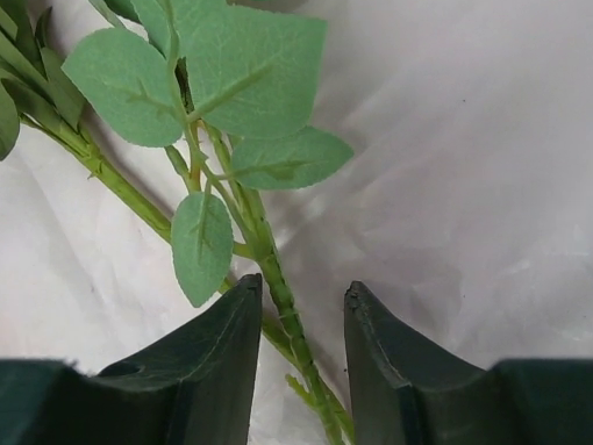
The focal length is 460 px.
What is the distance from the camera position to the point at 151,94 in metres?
0.122

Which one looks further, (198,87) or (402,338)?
(198,87)

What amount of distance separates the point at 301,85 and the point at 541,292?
95 millimetres

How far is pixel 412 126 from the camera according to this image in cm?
14.2

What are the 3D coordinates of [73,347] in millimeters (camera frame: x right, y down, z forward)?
(-86, 48, 175)

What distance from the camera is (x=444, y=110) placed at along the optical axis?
0.139 metres

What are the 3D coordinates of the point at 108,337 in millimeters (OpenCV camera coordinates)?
(-71, 43, 172)

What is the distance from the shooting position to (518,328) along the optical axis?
13.7cm

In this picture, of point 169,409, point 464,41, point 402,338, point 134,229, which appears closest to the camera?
point 169,409

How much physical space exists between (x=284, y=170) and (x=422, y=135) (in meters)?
0.046

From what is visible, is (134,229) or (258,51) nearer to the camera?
(258,51)

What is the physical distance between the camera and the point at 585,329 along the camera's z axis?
0.432 feet

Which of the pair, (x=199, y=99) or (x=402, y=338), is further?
(x=199, y=99)

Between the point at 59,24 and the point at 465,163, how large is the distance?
15.3 centimetres

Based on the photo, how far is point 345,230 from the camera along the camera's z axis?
0.148 m

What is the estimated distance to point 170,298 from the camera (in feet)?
0.541

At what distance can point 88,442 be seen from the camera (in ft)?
0.128

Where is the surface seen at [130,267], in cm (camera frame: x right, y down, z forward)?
(-6.1, 1.7, 16.8)

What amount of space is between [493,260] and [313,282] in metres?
0.057

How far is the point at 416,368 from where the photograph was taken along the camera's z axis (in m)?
0.075

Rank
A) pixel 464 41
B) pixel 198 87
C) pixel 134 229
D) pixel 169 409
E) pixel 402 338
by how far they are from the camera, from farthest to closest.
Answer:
pixel 134 229
pixel 464 41
pixel 198 87
pixel 402 338
pixel 169 409

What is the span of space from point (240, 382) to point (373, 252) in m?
0.066

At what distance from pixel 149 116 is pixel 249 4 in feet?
0.182
